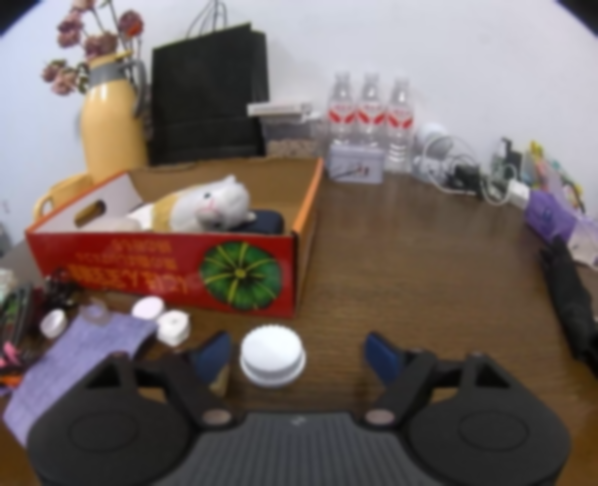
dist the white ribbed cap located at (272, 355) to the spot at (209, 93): 53.4 centimetres.
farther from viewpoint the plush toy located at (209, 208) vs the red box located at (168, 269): The plush toy.
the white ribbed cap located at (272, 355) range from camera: 15.8 centimetres.
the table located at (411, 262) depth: 27.3 centimetres.
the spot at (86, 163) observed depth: 41.2 centimetres.
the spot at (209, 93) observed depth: 45.9 centimetres.
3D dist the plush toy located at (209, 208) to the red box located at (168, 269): 6.5 centimetres.
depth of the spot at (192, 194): 24.4 centimetres.
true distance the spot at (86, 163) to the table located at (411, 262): 60.4 centimetres.
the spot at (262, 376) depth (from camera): 15.3 centimetres.
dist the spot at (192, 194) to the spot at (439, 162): 52.4 centimetres.
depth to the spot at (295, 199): 38.6 centimetres.
